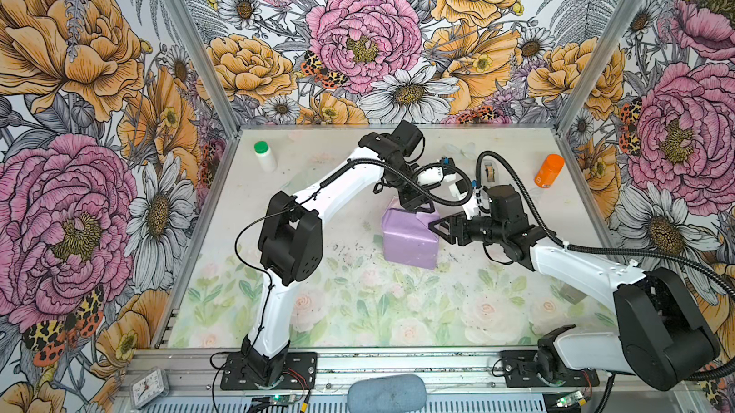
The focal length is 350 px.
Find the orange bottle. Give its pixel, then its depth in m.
(550, 168), 1.018 m
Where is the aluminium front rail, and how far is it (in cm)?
(151, 370), 73.3 cm
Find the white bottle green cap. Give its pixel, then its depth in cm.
(264, 154), 105.5 cm
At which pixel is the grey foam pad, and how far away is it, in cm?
(399, 393), 69.7 cm
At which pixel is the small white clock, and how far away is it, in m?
(153, 386), 0.715 m
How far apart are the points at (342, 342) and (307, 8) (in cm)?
86.7
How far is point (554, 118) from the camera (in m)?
1.28
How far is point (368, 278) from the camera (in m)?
0.89
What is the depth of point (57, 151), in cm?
60.0
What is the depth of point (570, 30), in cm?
101.7
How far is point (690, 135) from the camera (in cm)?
76.4
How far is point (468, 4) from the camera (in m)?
0.95
